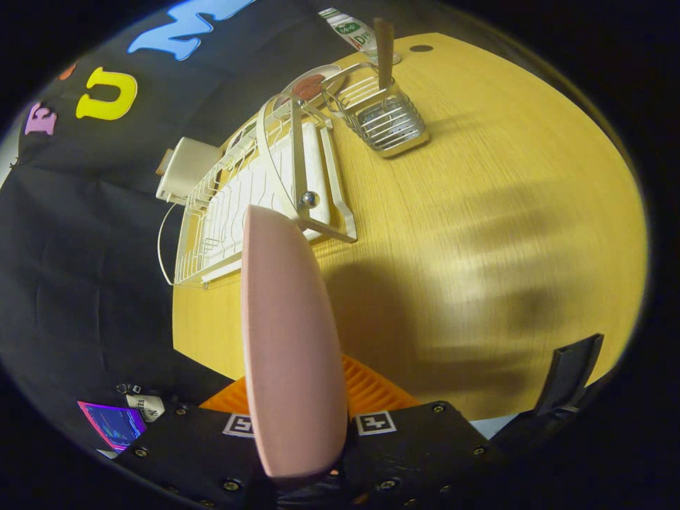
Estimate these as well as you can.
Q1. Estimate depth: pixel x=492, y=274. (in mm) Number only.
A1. 155

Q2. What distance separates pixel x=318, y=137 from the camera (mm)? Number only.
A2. 308

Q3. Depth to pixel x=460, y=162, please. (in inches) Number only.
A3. 7.5

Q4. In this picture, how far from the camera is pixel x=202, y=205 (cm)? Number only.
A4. 52.1

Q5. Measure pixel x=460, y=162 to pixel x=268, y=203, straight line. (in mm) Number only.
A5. 286

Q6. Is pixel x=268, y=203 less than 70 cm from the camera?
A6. yes

